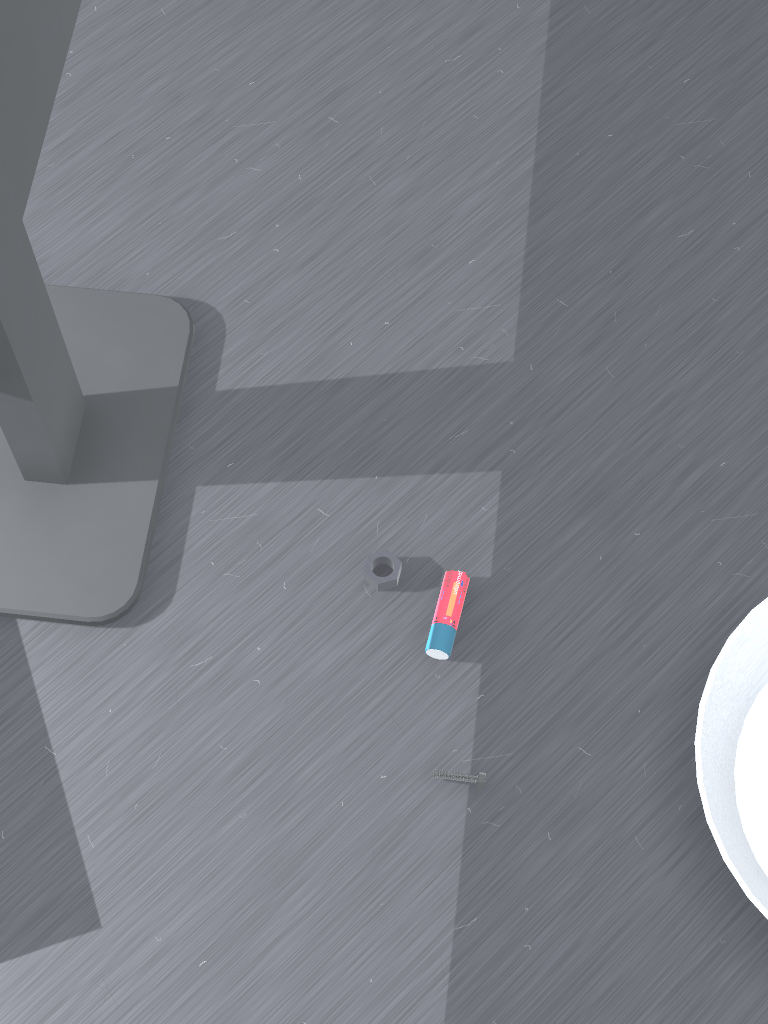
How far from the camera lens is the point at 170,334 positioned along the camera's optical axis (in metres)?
1.015

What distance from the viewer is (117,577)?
0.942 meters

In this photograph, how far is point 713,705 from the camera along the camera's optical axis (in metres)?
0.873

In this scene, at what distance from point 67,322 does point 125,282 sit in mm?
49

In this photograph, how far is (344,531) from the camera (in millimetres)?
964

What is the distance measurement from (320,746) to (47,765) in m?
0.148

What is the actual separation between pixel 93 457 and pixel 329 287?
185 mm

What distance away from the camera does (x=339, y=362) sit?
1.016m

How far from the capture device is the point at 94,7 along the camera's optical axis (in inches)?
45.19

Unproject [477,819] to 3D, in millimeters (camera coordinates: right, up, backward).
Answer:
(50, -163, -886)

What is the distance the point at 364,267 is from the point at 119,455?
0.199 m

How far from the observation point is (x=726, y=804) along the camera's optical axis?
86.7 cm

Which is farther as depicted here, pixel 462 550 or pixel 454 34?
pixel 454 34

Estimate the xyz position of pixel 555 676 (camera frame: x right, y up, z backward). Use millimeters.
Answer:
(95, -91, -922)

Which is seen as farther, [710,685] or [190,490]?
[190,490]

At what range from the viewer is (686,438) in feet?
3.240

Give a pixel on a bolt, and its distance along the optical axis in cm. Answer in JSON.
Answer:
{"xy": [462, 777], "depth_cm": 89.1}

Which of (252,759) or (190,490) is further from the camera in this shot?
(190,490)
